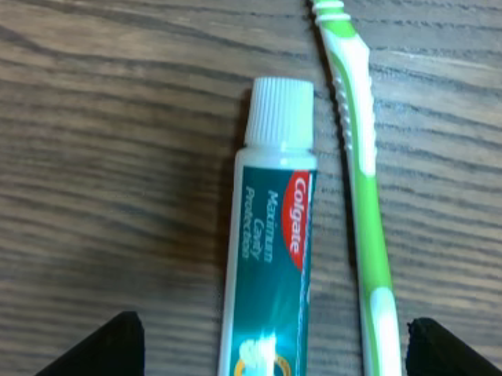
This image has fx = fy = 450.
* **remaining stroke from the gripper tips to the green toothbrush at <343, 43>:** 0.05 metres.
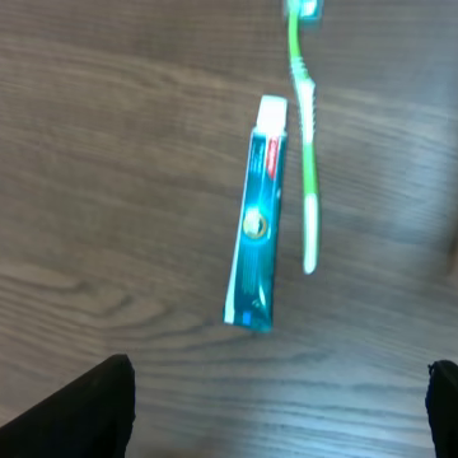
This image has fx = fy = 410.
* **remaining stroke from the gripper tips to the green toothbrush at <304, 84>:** 0.20 metres.
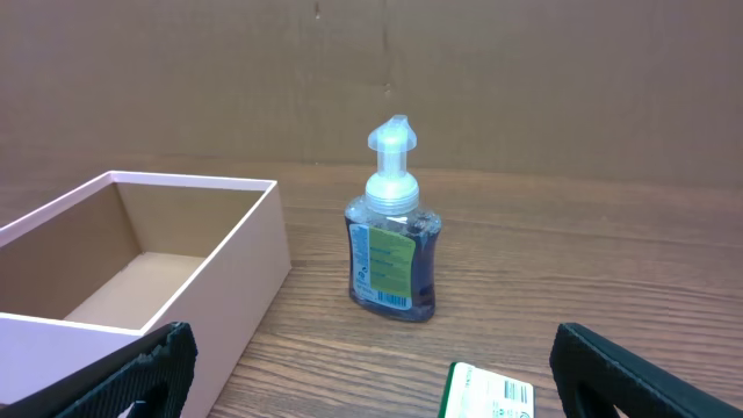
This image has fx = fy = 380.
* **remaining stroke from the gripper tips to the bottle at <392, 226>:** 0.19 metres.
